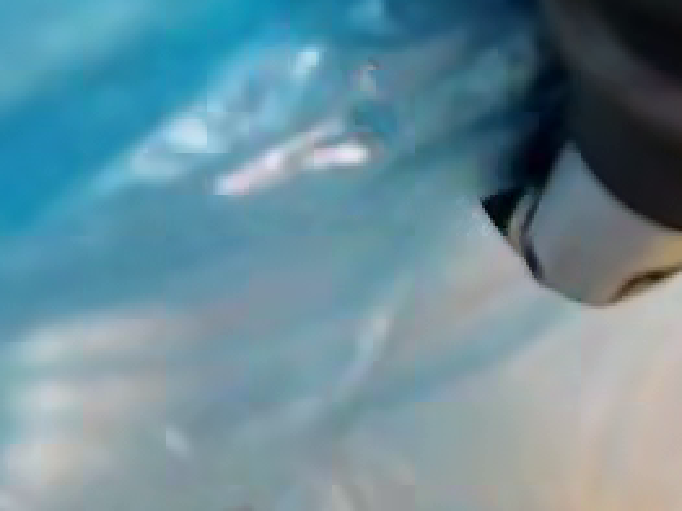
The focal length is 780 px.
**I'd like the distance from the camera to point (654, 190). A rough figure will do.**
about 3 inches

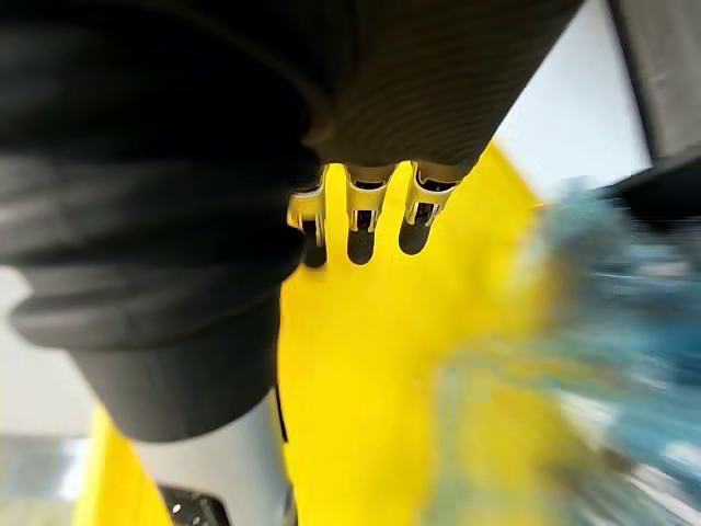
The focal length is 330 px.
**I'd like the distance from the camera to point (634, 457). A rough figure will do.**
about 7 inches

